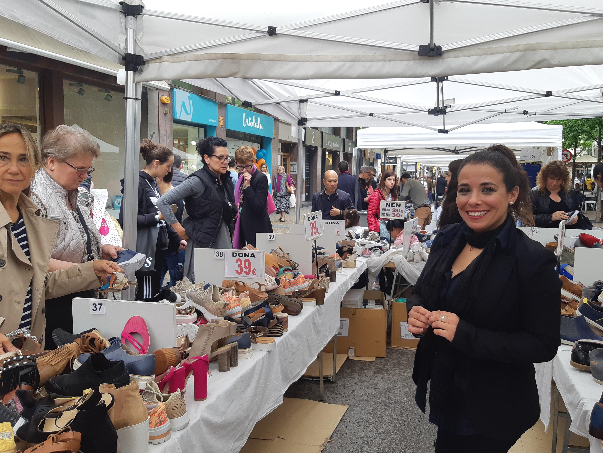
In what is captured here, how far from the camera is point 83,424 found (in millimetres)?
1225

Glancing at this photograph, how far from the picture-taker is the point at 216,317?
2447mm

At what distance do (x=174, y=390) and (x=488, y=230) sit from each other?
123 cm

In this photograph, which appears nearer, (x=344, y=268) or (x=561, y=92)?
(x=344, y=268)

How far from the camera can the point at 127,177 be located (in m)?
3.30

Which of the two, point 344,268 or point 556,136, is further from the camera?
point 556,136

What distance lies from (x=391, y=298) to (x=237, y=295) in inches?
113

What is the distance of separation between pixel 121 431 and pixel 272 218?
1505cm

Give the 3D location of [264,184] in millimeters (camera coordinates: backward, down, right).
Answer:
(-5184, -463, -409)

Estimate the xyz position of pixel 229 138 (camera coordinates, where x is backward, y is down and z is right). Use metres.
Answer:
(-13.91, -2.59, -2.11)

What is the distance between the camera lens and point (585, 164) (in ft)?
98.1

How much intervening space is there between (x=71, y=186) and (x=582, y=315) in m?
2.93

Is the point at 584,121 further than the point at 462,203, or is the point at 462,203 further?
the point at 584,121

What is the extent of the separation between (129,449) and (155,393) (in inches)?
9.6

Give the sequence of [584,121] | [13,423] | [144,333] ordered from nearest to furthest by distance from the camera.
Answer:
[13,423] → [144,333] → [584,121]

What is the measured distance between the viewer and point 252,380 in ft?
7.16

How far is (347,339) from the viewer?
471cm

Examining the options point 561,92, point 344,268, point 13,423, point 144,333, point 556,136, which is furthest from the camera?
point 556,136

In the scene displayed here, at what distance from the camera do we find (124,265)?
8.45 ft

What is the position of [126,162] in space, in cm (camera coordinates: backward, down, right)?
(-326, -44, -120)

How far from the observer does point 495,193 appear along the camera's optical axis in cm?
149

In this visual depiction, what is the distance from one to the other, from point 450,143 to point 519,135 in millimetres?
1313

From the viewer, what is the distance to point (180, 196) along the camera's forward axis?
4.31m
